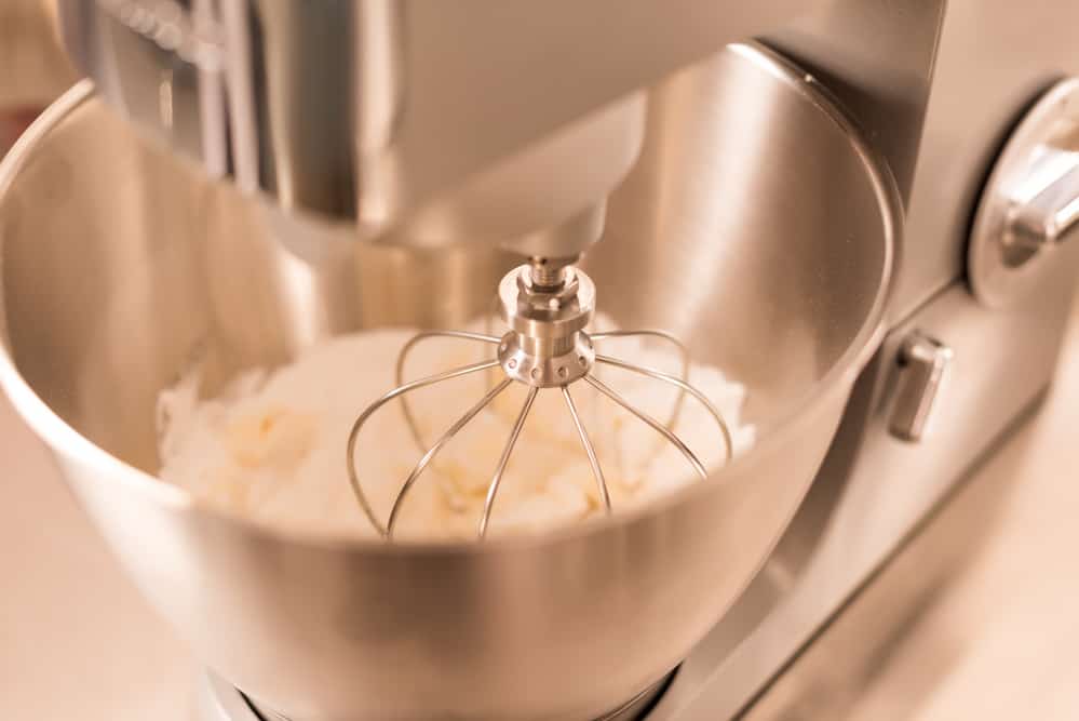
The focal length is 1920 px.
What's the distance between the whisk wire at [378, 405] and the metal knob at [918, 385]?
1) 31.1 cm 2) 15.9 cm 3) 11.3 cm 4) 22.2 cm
2) 15.9 cm

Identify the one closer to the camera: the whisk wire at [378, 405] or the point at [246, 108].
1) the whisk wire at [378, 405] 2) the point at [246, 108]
2) the point at [246, 108]

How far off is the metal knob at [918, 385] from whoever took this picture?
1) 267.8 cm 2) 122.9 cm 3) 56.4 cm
3) 56.4 cm

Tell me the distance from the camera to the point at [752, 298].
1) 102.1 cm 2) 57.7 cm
2) 57.7 cm

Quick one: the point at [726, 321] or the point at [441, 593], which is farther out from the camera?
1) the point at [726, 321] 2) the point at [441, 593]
1) the point at [726, 321]

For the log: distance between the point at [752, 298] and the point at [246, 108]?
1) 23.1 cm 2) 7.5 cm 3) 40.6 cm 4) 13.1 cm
1) 23.1 cm

